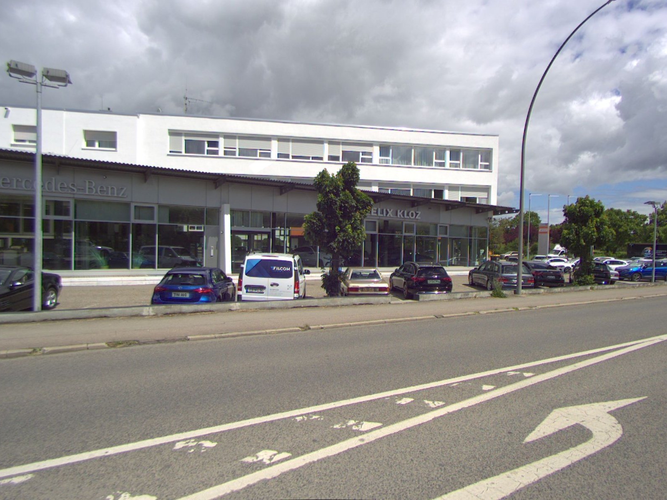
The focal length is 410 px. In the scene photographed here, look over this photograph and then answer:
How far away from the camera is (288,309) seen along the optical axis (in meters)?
9.98

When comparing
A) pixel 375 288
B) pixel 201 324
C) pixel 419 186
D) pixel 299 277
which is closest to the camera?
pixel 201 324

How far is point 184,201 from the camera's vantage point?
21.1m

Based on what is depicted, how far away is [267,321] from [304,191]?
56.5ft

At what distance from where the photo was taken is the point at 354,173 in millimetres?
14132

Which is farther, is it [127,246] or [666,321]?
[127,246]

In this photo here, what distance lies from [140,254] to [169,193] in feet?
10.8

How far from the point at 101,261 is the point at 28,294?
12609 mm

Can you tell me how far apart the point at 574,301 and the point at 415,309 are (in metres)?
7.00

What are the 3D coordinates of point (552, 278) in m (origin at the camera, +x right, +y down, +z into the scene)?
(11.10, 1.41, 21.06)

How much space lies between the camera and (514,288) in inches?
647

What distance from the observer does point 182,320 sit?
27.2 ft

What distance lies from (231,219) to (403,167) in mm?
15793

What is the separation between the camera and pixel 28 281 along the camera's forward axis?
7956 millimetres

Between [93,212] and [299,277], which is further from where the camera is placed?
[93,212]

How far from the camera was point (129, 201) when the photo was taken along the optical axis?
65.1 feet

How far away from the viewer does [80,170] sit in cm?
1851

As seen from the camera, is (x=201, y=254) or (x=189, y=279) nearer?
(x=189, y=279)

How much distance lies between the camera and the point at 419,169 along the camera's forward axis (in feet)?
109

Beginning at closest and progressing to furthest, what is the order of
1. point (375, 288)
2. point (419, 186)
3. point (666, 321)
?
point (666, 321) < point (375, 288) < point (419, 186)

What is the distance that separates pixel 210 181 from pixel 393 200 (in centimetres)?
1287

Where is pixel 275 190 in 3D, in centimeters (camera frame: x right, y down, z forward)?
(-338, -332, 2386)

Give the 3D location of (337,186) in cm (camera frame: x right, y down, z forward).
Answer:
(11, -202, 1352)
